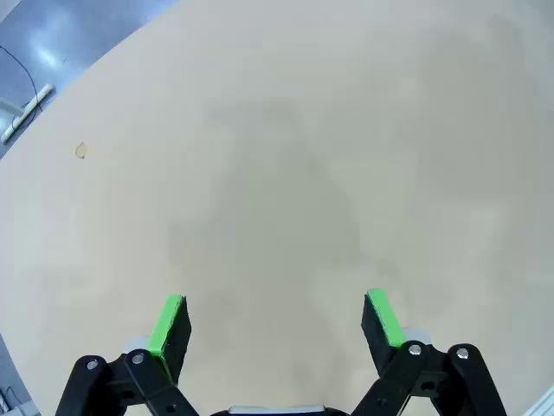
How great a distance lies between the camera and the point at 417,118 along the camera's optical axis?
0.835ft

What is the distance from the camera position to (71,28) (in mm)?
1454

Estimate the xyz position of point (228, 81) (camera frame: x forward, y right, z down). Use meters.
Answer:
(0.279, -0.045, -0.126)

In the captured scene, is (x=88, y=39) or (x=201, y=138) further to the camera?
(x=88, y=39)

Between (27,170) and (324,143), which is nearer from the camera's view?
(324,143)

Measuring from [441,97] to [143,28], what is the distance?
33.6cm

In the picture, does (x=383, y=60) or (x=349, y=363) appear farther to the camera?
(x=383, y=60)

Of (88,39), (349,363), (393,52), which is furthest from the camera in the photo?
(88,39)

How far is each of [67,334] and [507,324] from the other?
1.451 feet

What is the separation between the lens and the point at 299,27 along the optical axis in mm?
278

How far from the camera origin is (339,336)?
9.48 inches

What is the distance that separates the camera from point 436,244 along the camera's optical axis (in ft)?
0.789

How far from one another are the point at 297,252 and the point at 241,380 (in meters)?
0.122

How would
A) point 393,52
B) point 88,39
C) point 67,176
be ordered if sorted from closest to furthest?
point 393,52 → point 67,176 → point 88,39

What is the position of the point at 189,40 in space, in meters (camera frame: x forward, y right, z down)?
(0.291, -0.092, -0.185)

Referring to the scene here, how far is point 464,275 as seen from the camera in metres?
0.234

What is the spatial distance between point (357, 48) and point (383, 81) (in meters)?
0.043

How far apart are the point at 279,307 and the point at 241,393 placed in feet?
0.287

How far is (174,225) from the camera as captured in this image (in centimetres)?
26.8

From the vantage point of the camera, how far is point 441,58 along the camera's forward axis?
10.18 inches

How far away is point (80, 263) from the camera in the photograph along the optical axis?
275mm

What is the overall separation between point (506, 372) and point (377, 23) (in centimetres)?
37.1

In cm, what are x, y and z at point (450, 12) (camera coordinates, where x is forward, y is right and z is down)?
(26.3, 19.7, -22.7)
